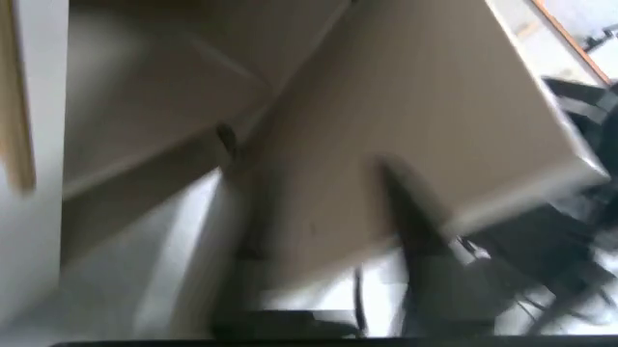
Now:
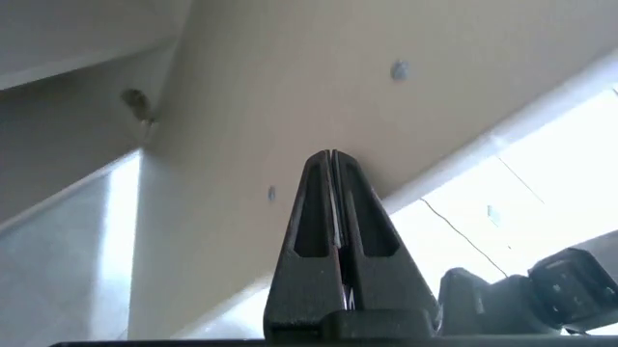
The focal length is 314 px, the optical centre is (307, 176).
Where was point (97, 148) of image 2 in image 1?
[187, 168]
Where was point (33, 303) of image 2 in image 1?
[132, 289]
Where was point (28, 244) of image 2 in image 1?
[128, 241]
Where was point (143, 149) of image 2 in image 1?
[221, 171]
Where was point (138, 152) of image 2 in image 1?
[215, 172]
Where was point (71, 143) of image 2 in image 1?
[169, 163]
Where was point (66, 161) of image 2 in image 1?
[165, 178]
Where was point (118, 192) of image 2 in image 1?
[192, 202]
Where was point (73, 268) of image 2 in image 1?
[159, 264]
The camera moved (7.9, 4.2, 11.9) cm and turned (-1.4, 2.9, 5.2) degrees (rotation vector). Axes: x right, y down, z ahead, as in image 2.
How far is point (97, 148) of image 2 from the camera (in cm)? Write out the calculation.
In image 1: (187, 168)
Lens distortion: small
With the camera's turn undone = (187, 168) rotated by (1.4, -2.9, -5.2) degrees = (168, 172)
Disparity in x = 168 − 97 = 71 px
Pixels from centre = 168 − 307 = -139 px
Depth = (focal length × move right − pixels from centre × move ahead) ÷ disparity = (314 × 7.9 − (-139) × 11.9) ÷ 71 = (2480.6 − (-1654.1)) ÷ 71 = 4134.7 ÷ 71 = 58.2 cm
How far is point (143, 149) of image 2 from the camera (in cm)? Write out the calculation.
In image 1: (221, 171)
Lens distortion: small
With the camera's turn undone = (221, 171) rotated by (1.4, -2.9, -5.2) degrees = (203, 172)
Disparity in x = 203 − 143 = 60 px
Pixels from centre = 203 − 307 = -104 px
Depth = (focal length × move right − pixels from centre × move ahead) ÷ disparity = (314 × 7.9 − (-104) × 11.9) ÷ 60 = (2480.6 − (-1237.6)) ÷ 60 = 3718.2 ÷ 60 = 62.0 cm
